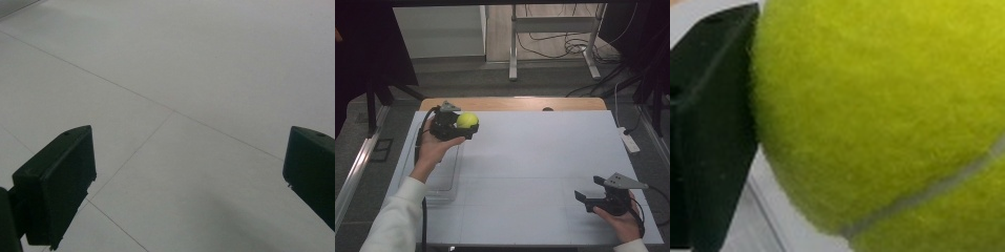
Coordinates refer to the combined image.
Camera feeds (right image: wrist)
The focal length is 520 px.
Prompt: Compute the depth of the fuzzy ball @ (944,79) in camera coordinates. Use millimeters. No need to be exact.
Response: 75 millimetres

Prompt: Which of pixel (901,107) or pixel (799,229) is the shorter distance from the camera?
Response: pixel (901,107)

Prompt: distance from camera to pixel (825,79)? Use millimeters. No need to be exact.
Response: 83 millimetres

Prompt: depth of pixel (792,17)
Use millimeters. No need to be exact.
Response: 89 millimetres

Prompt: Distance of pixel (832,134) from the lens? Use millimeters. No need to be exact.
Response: 84 millimetres

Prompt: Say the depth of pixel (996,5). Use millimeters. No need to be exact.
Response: 75 millimetres

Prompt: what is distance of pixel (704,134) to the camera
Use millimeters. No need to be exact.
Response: 82 millimetres

